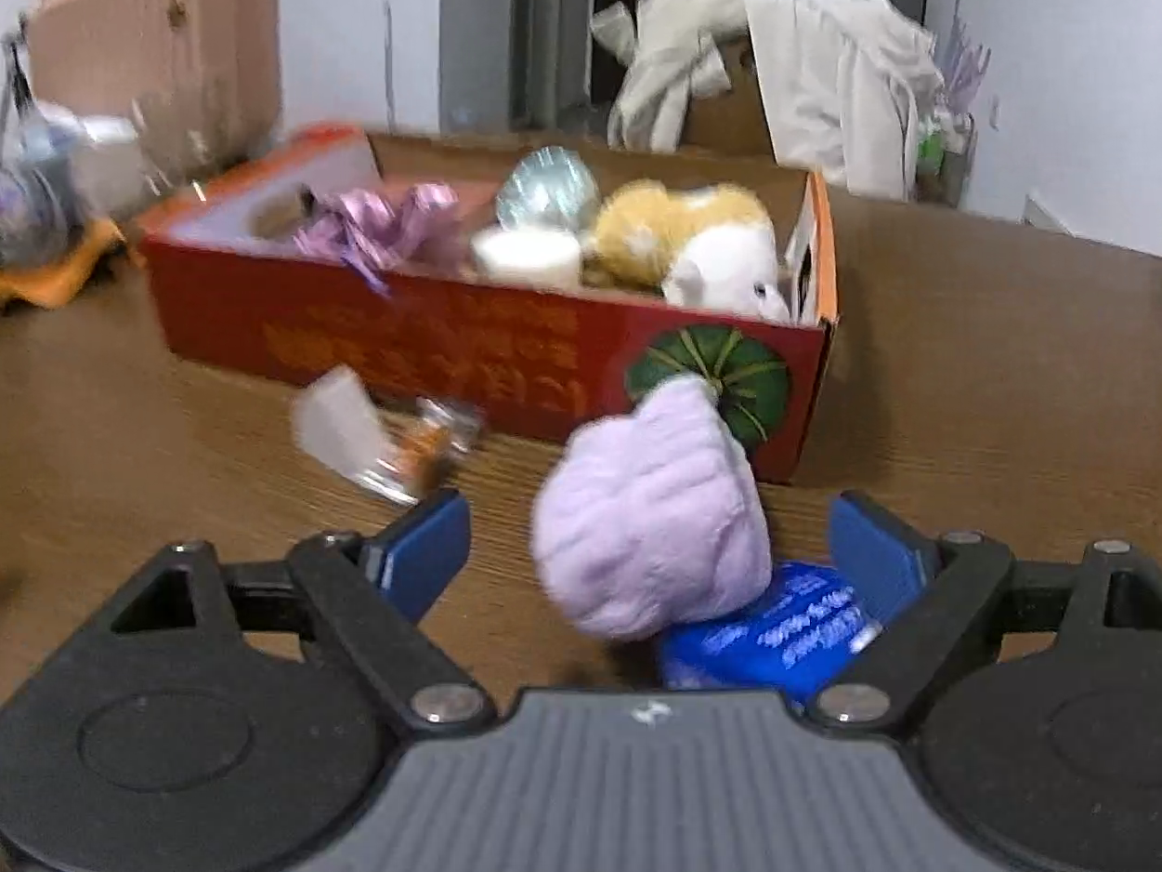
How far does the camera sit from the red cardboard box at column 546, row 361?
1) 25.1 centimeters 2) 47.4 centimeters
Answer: 1) 25.1 centimeters
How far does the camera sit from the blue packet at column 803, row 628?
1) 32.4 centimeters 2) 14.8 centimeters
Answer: 2) 14.8 centimeters
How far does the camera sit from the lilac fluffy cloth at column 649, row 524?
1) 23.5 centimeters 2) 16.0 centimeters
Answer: 2) 16.0 centimeters
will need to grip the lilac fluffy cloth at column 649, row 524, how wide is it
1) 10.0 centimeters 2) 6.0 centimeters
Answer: 2) 6.0 centimeters
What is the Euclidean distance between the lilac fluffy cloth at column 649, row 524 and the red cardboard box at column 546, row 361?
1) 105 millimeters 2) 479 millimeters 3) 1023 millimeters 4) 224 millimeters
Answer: 1) 105 millimeters
